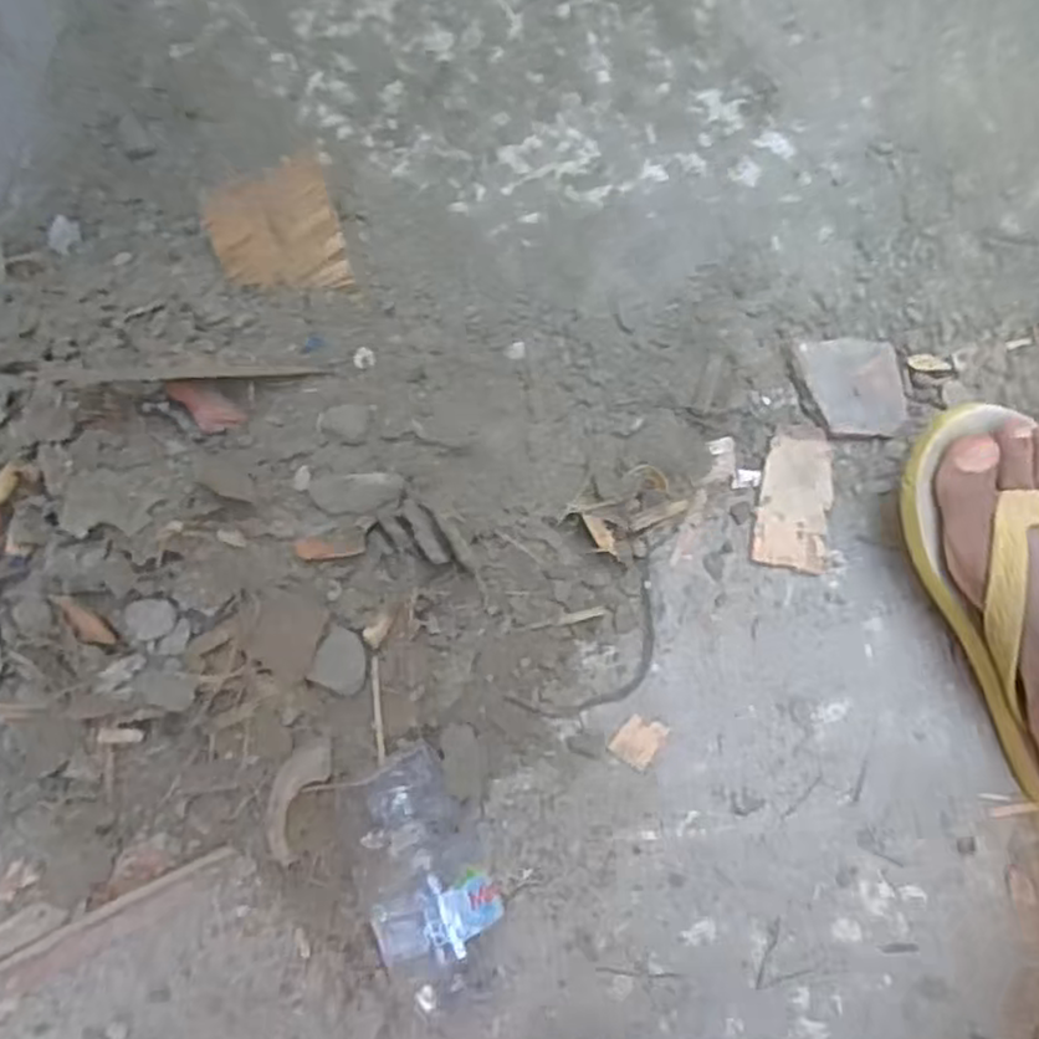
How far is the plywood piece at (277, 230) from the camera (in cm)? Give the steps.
Edges: (298, 154), (343, 289)
Actual span ≈ 7.4 cm
Span in pixels = √((343 − 298)² + (289 − 154)²) = 142 px
Focal length ≈ 880 px
Distance from the camera = focal length × actual span / span in pixels = 880 × 7.4 / 142 = 45.9 cm
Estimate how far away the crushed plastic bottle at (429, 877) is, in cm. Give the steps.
Edges: (369, 775), (463, 987)
Actual span ≈ 11.6 cm
Span in pixels = √((463 − 369)² + (987 − 775)²) = 232 px
Distance from the camera = focal length × actual span / span in pixels = 880 × 11.6 / 232 = 44.0 cm
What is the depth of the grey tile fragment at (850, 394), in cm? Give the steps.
Edges: (794, 376), (902, 376)
Actual span ≈ 6.3 cm
Span in pixels = 902 − 794 = 108 px
Distance from the camera = focal length × actual span / span in pixels = 880 × 6.3 / 108 = 51.3 cm
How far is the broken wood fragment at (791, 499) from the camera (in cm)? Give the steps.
Edges: (803, 425), (786, 569)
Actual span ≈ 8.3 cm
Span in pixels = √((803 − 786)² + (569 − 425)²) = 145 px
Distance from the camera = focal length × actual span / span in pixels = 880 × 8.3 / 145 = 50.4 cm
